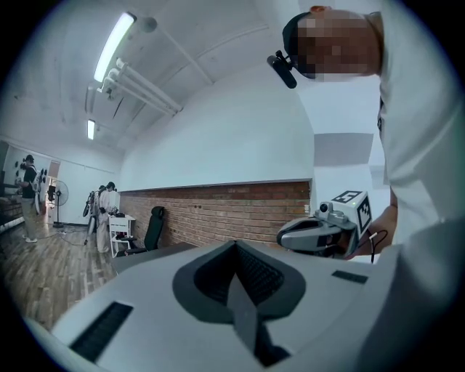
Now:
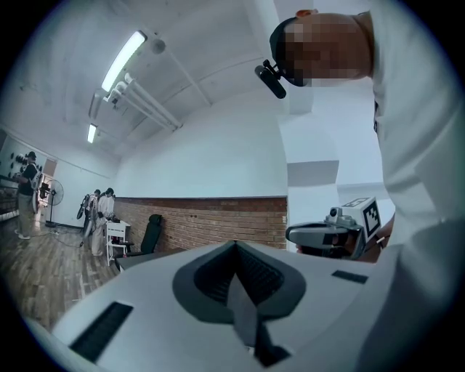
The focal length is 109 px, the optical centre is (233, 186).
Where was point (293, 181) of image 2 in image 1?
[320, 160]
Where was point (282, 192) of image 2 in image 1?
[306, 174]
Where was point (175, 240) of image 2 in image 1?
[179, 234]
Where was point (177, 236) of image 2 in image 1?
[181, 229]
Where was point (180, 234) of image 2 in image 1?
[184, 227]
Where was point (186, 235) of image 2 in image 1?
[190, 228]
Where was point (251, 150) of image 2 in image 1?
[263, 126]
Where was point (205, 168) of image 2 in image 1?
[209, 151]
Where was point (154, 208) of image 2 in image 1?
[157, 199]
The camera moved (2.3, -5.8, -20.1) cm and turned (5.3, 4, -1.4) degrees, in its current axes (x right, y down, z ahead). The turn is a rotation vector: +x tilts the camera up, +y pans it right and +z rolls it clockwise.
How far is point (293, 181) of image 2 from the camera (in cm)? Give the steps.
Same point in image 1: (320, 160)
Lens distortion: too large to triangulate
Depth ≈ 82.3 cm
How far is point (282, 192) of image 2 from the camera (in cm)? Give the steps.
Same point in image 1: (306, 174)
Lens distortion: too large to triangulate
Depth ≈ 91.3 cm
